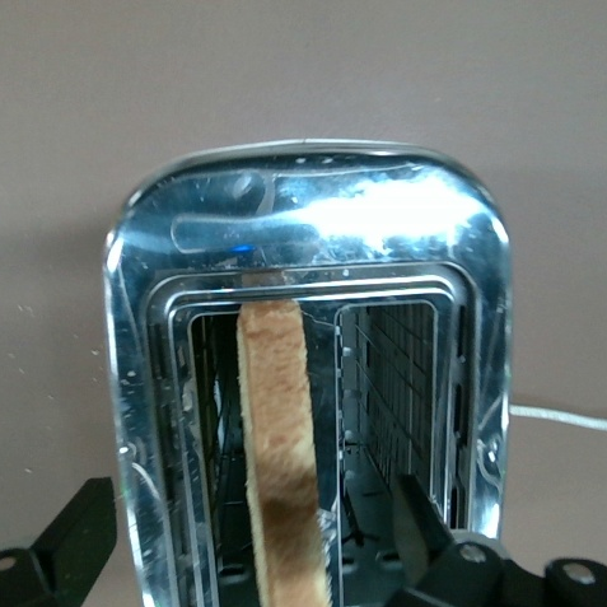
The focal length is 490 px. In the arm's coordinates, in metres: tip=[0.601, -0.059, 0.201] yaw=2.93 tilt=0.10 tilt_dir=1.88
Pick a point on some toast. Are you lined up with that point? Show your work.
Toast: pixel (281, 421)
Going straight down, the gripper lands at: (254, 486)
Gap right in the picture ~ 0.009 m
Gap up in the picture ~ 0.023 m
Picture right, in the arm's axes = (cos(yaw), sin(yaw)) = (cos(2.93), sin(2.93)) = (-0.978, 0.210)
Picture up, in the arm's axes = (-sin(yaw), cos(yaw)) = (-0.210, -0.978)
Move = gap right * picture right + gap up * picture up = 0.009 * (-0.978, 0.210) + 0.023 * (-0.210, -0.978) = (-0.014, -0.021) m
New position = tip + move = (0.601, -0.059) + (-0.014, -0.021) = (0.587, -0.080) m
Length of the move = sqrt((-0.014)**2 + (-0.021)**2) = 0.025 m
Lined up (within 0.02 m)? 0.025 >= 0.02, so no
